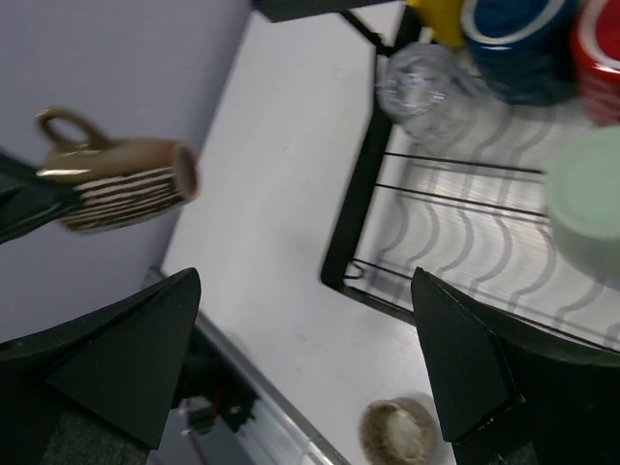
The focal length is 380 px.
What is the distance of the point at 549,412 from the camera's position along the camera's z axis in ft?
0.196

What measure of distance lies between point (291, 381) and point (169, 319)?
0.426m

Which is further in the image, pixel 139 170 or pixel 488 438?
pixel 139 170

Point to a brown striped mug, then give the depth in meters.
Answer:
[126,183], 0.249 meters

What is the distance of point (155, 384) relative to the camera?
11.0 cm

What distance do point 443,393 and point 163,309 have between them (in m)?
0.087

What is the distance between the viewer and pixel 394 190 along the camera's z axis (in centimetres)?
43.7

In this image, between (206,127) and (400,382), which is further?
(206,127)

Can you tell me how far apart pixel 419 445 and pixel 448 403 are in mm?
323

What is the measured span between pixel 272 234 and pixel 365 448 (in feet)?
1.015

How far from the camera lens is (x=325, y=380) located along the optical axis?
47.3 centimetres

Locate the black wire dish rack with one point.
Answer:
(354,208)

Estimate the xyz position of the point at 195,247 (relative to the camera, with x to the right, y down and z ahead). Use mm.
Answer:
(-226, 32, 703)

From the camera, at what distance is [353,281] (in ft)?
1.509

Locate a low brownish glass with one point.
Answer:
(397,432)

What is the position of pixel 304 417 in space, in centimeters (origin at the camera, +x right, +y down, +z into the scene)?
(-1.7, 23.9, 48.5)

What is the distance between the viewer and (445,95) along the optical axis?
12.35 inches

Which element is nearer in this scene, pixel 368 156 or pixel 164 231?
pixel 368 156

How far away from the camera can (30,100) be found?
56.2cm

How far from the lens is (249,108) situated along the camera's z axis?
0.661 meters
